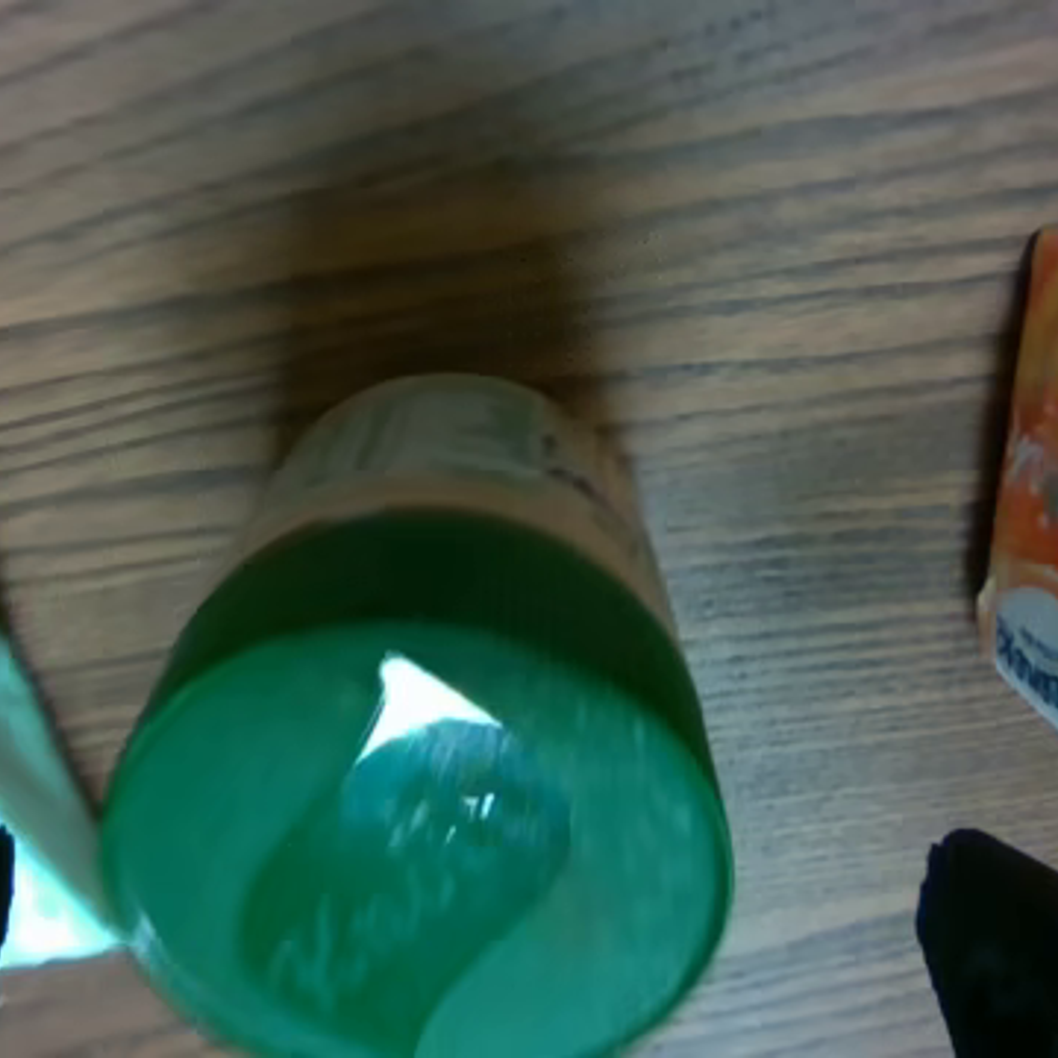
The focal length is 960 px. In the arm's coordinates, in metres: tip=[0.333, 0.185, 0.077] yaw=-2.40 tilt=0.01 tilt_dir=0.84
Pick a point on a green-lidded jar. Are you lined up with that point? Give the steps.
Green-lidded jar: pixel (415, 856)
Going straight down, the gripper lands at: (468, 871)
Error right in the picture ≈ -0.005 m
Error up in the picture ≈ 0.002 m
Picture right, in the arm's axes = (cos(yaw), sin(yaw)) = (cos(-2.40), sin(-2.40)) = (-0.737, -0.675)
Picture up, in the arm's axes = (-sin(yaw), cos(yaw)) = (0.675, -0.737)
Move = error right × picture right + error up × picture up = -0.005 × (-0.737, -0.675) + 0.002 × (0.675, -0.737) = (0.005, 0.002) m
Target = tip + move = (0.333, 0.185) + (0.005, 0.002) = (0.338, 0.187) m
Distance to move = √(0.005² + 0.002²) = 0.005 m
Lined up (within 0.02 m)? 0.005 < 0.02, so yes
